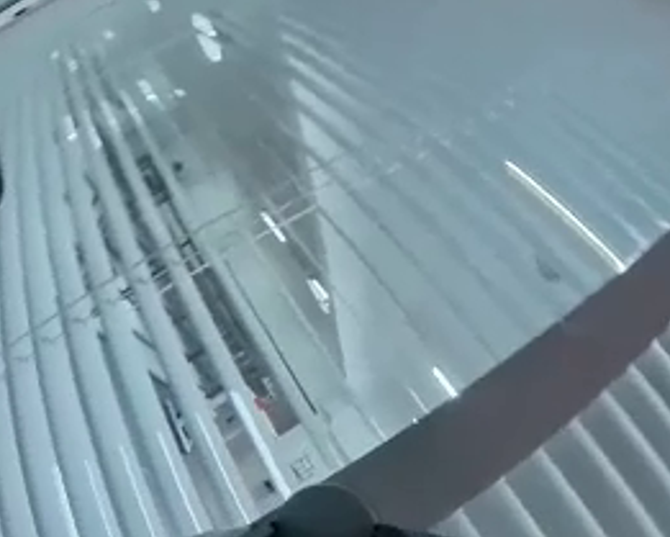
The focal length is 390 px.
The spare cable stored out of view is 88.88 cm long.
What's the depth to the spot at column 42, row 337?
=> ~183 millimetres.
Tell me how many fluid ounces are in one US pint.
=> One US pint contains 16 US fluid ounces.
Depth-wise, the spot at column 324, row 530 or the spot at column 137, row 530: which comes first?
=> The spot at column 324, row 530.
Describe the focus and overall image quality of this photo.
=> The photo is blurry and low in contrast, with a hazy, bluish-grey cast.
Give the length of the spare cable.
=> 88.88 cm
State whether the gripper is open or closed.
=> Can't tell from this view
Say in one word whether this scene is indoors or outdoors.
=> Indoors
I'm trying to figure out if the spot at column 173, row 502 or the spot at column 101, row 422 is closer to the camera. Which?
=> The spot at column 173, row 502.
